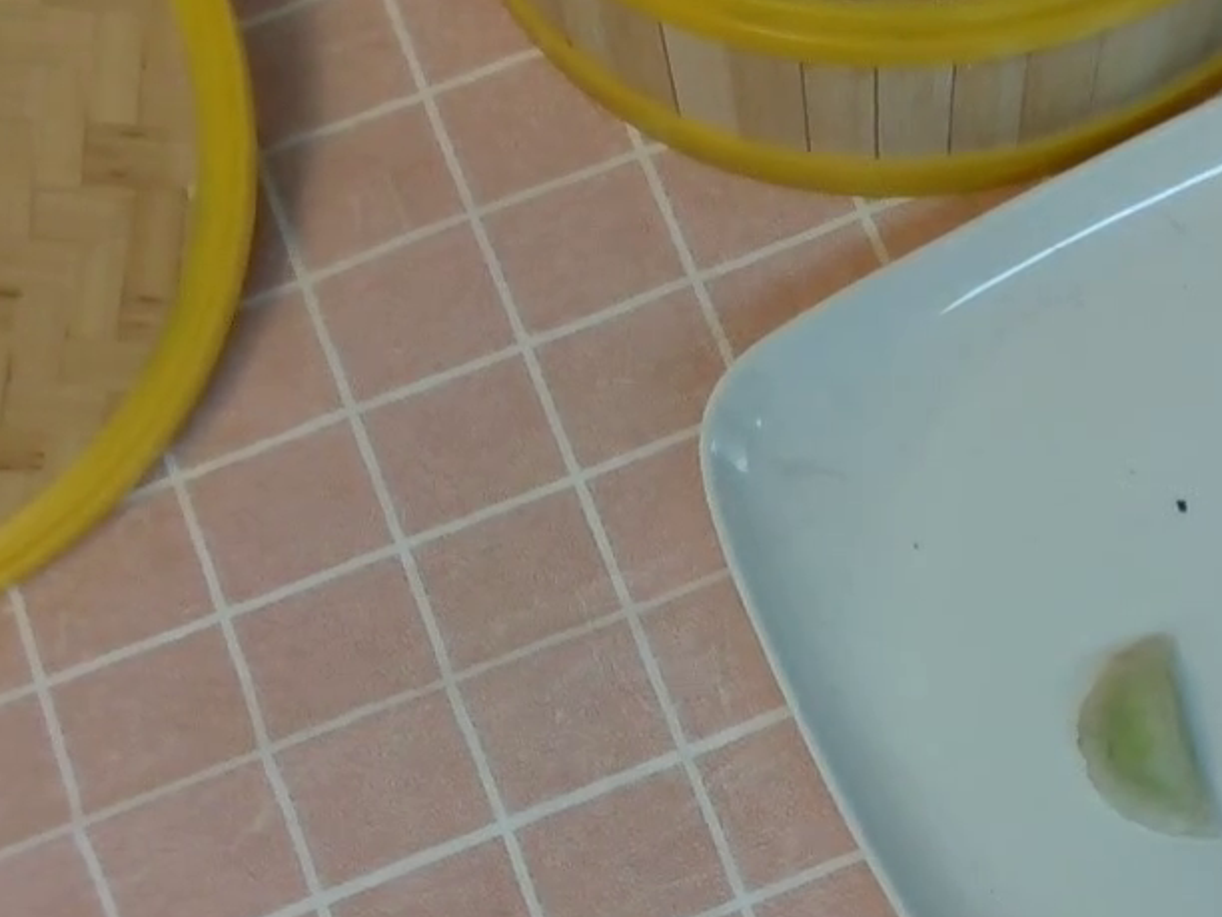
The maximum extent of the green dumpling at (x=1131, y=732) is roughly 4.4 cm.
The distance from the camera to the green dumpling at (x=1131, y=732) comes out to 42.7 cm.
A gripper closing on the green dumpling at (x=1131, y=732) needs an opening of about 2.6 cm.
